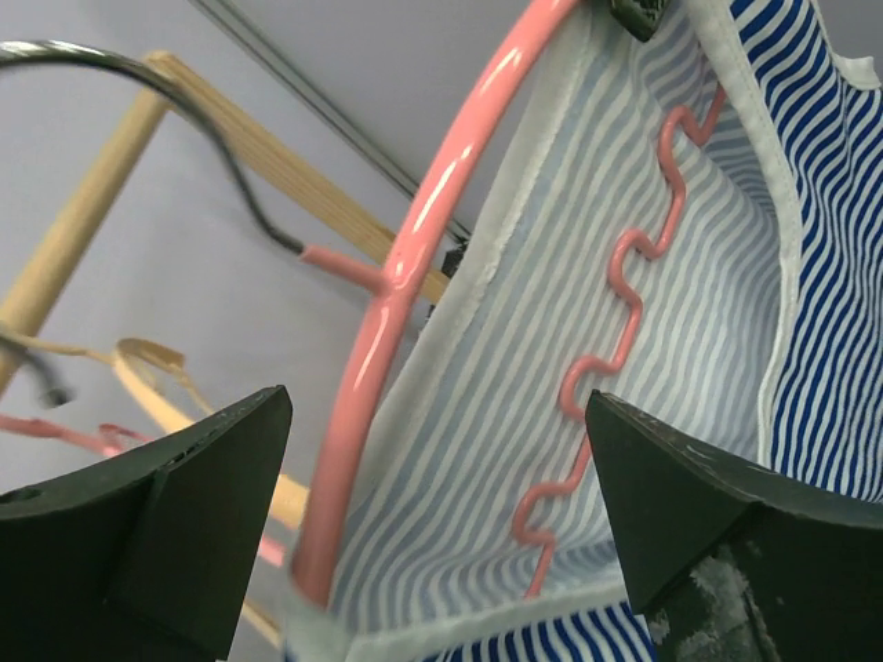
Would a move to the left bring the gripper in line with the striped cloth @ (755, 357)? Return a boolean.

False

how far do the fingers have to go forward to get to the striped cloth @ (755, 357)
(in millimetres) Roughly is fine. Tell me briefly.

About 62 mm.

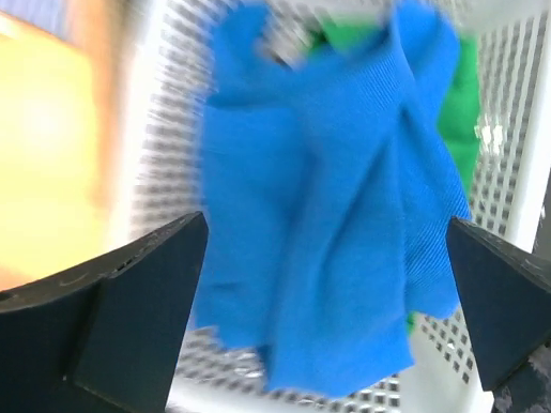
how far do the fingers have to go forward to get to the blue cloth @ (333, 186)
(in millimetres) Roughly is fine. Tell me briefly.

About 45 mm.

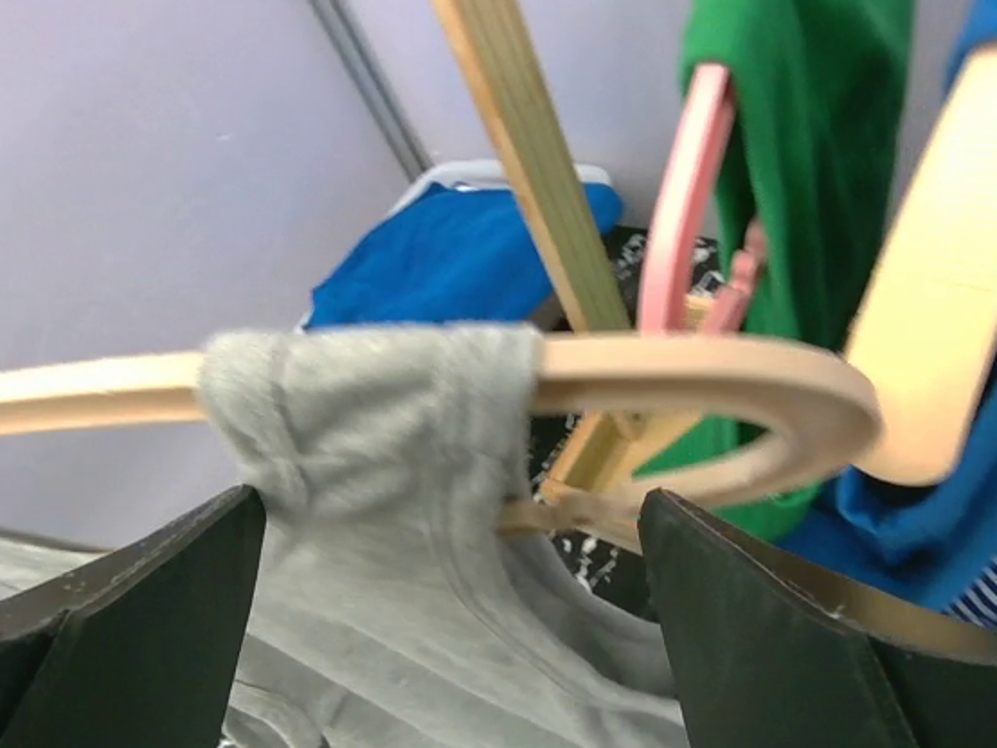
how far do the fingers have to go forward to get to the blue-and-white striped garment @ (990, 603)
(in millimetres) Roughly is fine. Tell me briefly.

About 96 mm.

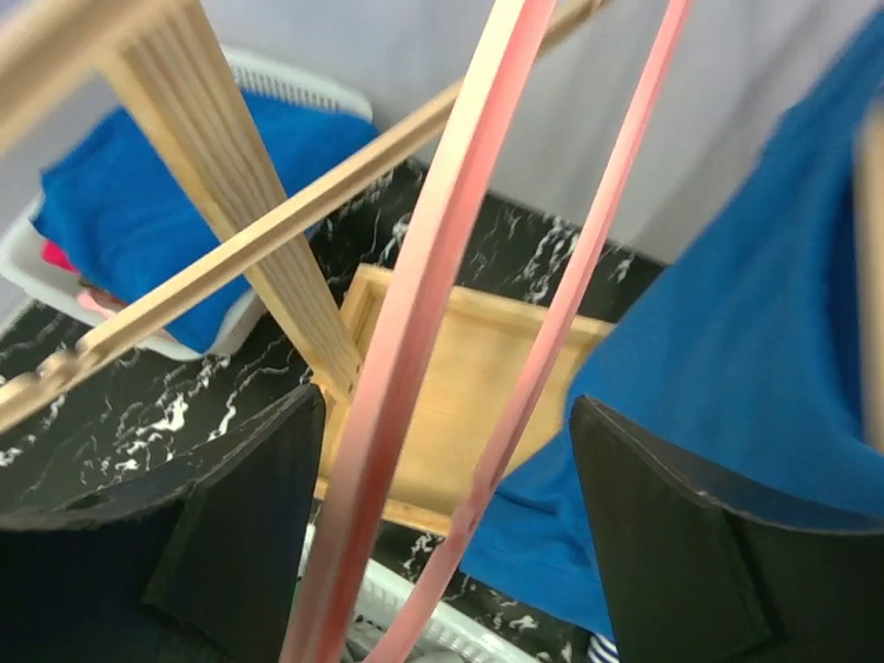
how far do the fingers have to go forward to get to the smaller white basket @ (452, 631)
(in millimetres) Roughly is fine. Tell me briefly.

About 7 mm.

